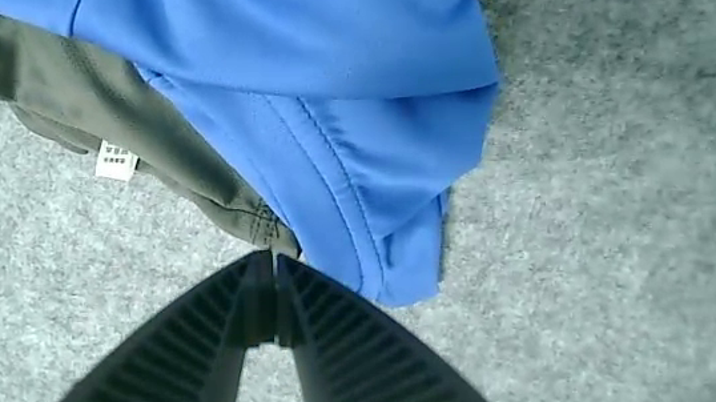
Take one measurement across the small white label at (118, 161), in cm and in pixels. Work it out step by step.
Physical span: about 1.5 cm
Endpoints: (99, 157), (135, 166)
Span in the image = sqrt((135 - 99)^2 + (166 - 157)^2) = 37 px
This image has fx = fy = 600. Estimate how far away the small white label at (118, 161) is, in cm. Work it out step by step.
Depth = focal length * physical span / span in the image = 600 * 1.5 / 37 = 24.3 cm
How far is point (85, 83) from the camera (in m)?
0.194
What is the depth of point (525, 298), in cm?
23.5
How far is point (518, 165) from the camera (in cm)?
22.5
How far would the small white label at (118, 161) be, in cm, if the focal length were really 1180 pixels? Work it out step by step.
Depth = focal length * physical span / span in the image = 1180 * 1.5 / 37 = 47.8 cm
